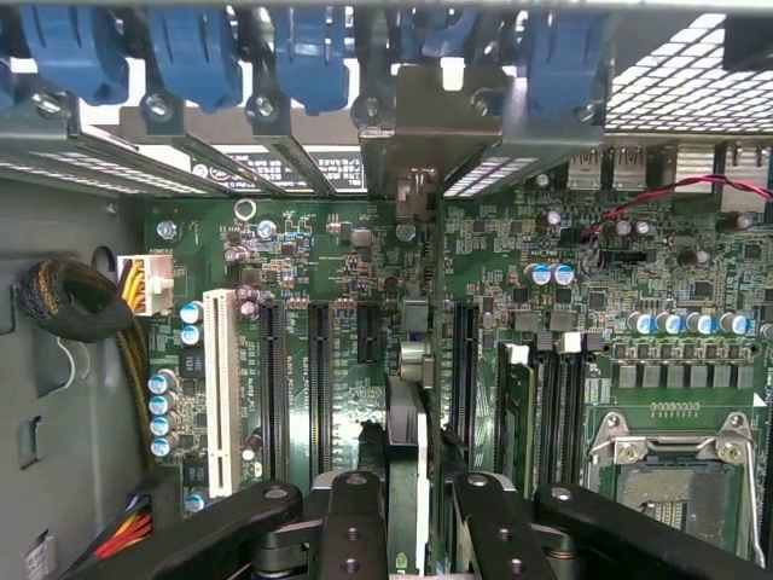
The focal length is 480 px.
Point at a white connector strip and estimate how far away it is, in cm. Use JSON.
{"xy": [221, 387], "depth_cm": 19.5}
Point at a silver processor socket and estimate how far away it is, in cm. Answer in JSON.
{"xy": [676, 452], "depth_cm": 20.9}
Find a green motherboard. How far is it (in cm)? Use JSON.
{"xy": [362, 241], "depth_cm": 19.9}
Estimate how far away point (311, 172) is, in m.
0.139
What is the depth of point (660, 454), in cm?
20.9
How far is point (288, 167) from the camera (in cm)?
13.8
